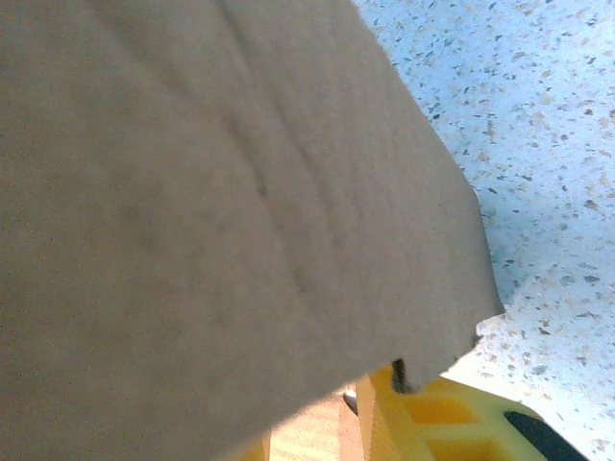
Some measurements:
Which would the camera see as farther away: the spot at pixel (537, 152) or the spot at pixel (445, 92)? Answer in a sentence.
Answer:
That would be the spot at pixel (445, 92).
distance from camera to the spot at pixel (507, 265)? No need to be exact. Answer in a sentence.
Answer:
I'd say 133 millimeters.
distance camera the spot at pixel (590, 323)
No need to be exact. Tell me briefly.
Answer:
Approximately 118 millimeters.
Range to the spot at pixel (535, 186)? No need to be exact. Tell me briefly.
Answer:
133 millimeters, roughly.
Say whether the spot at pixel (526, 142) is located less than 60 millimeters from the camera that shot this. Answer yes or no.
Answer:
no
